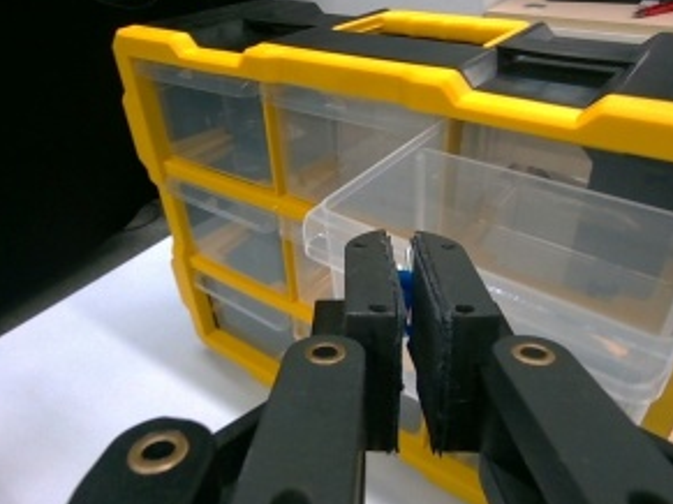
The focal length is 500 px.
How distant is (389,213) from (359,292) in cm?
13.3

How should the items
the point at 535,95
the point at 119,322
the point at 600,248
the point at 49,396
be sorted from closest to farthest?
the point at 600,248 → the point at 535,95 → the point at 49,396 → the point at 119,322

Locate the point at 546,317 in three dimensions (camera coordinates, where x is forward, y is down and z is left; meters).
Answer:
(0.123, 0.016, -0.053)

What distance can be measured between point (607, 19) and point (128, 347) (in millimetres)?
1239

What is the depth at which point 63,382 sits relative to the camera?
0.503m

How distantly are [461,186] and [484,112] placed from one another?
3.4cm

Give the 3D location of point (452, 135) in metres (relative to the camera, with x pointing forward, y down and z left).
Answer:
(0.241, -0.057, -0.056)

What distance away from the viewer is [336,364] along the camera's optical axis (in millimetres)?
70

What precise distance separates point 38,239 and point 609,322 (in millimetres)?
1600

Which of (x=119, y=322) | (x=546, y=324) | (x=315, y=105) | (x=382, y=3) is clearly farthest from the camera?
(x=382, y=3)

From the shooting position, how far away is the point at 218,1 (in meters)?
1.495

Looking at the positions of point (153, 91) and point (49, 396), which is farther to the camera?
point (49, 396)

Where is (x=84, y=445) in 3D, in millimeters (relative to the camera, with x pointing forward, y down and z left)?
(445, 168, 218)

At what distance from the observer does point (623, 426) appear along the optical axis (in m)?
0.056

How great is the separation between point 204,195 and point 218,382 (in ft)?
0.649

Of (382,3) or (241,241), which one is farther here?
(382,3)

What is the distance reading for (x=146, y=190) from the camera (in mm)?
1661

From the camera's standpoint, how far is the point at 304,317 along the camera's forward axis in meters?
0.391

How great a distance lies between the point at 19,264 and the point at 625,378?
161.9 cm

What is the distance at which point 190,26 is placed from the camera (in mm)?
348

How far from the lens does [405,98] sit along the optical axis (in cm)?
23.7

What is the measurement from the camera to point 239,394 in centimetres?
47.7
